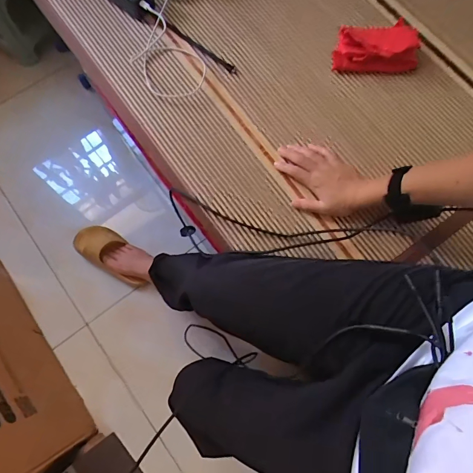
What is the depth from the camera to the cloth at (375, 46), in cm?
66.0
